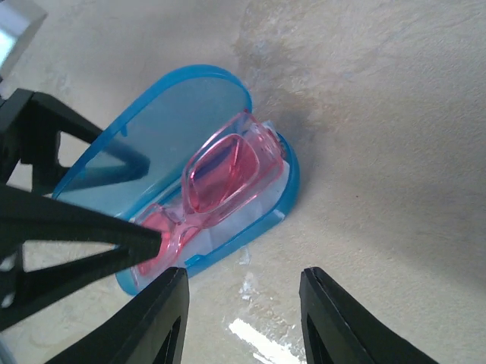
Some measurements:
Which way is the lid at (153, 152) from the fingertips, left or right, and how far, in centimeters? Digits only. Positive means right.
-5.4
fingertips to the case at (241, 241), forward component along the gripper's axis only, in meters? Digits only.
0.080
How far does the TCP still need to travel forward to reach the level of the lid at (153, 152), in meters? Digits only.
0.089
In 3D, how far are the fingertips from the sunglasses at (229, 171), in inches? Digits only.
3.3
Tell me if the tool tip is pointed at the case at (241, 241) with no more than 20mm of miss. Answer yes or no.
no
